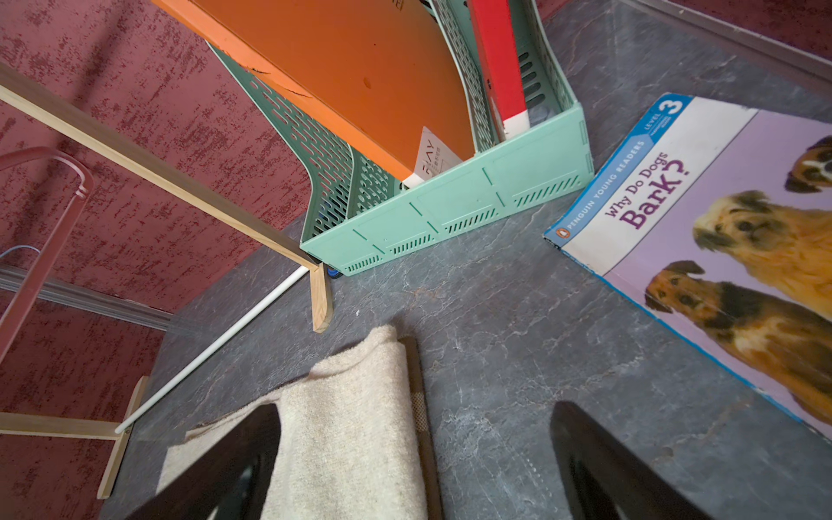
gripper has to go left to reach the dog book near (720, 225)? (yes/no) no
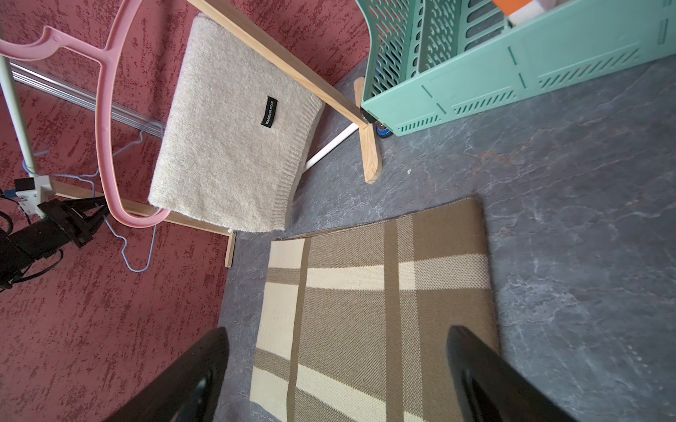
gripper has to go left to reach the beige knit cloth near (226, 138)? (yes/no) yes
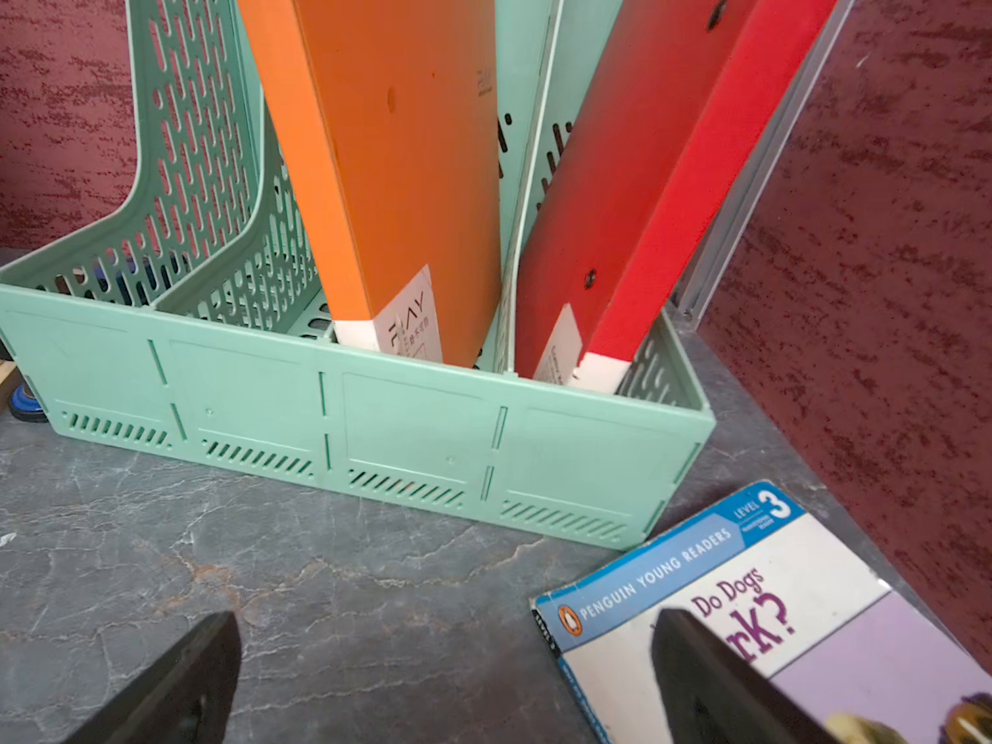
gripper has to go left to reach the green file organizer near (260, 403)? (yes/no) yes
